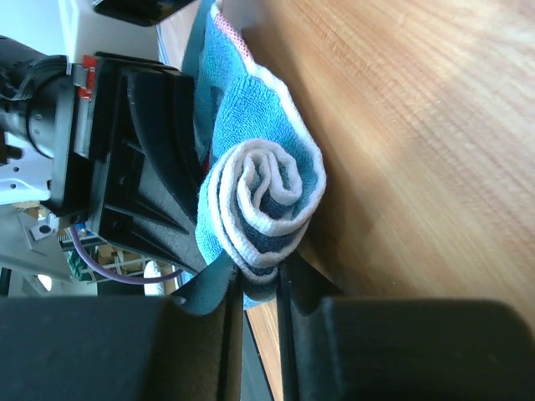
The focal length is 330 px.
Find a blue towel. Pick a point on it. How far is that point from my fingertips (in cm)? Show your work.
Where the fingertips would meet: pixel (261, 243), depth ≈ 14.9 cm
Blue towel: pixel (262, 188), depth ≈ 11.2 cm
Forward = object depth - fingertip depth = 11.2 - 14.9 = -3.7 cm
Right of the fingertips ≈ 0.1 cm
Down from the fingertips ≈ -2.4 cm
Total distance = sqrt(forward^2 + right^2 + down^2) = sqrt((-3.7)^2 + 0.1^2 + (-2.4)^2) = 4.4 cm
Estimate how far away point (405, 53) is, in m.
0.075
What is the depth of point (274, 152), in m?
0.120
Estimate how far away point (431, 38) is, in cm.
6.8
